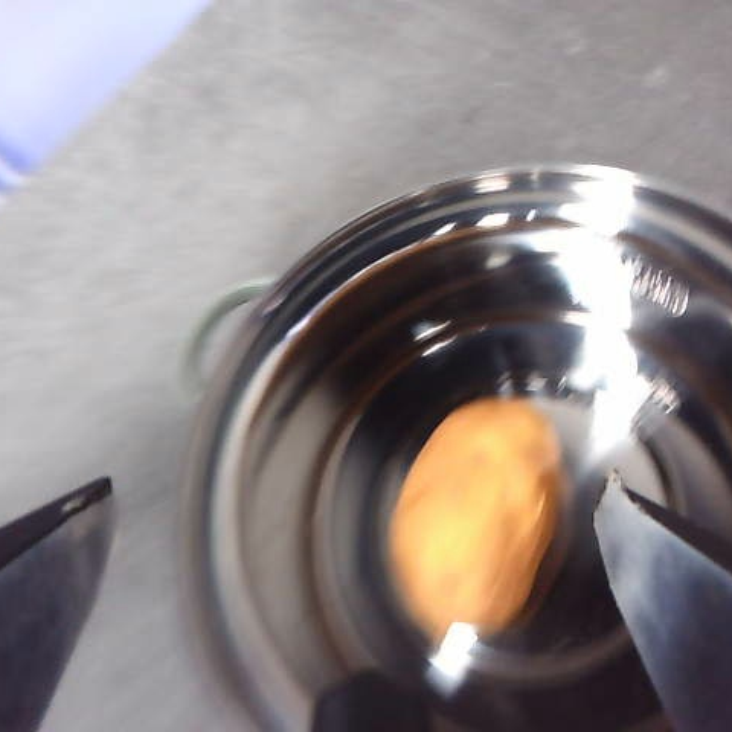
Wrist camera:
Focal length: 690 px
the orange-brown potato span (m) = 0.099
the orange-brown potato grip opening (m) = 0.059
